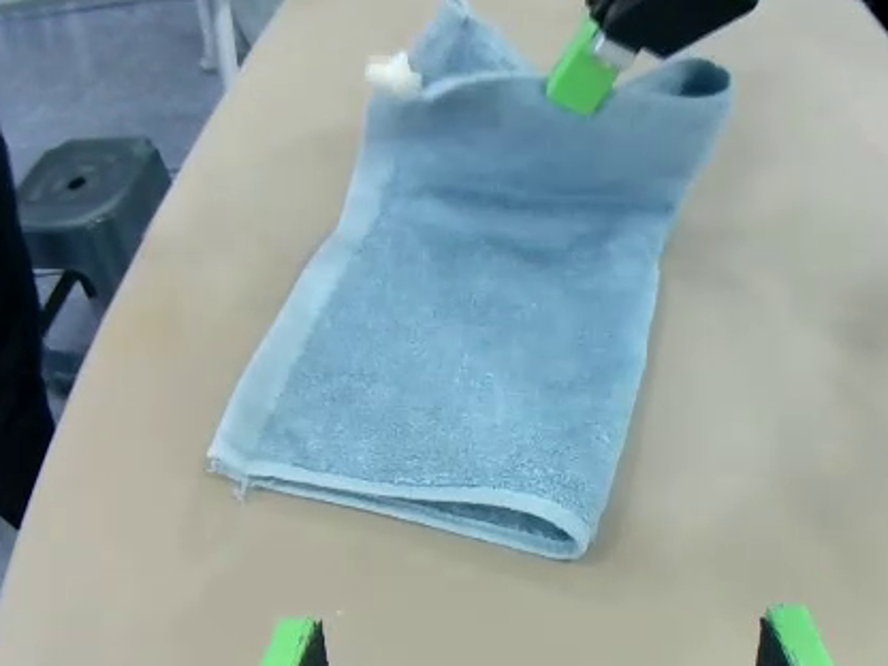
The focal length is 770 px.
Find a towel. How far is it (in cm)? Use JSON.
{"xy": [481, 321], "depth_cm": 38.0}
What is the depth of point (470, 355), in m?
0.367
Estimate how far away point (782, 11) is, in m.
0.686
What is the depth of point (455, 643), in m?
0.285
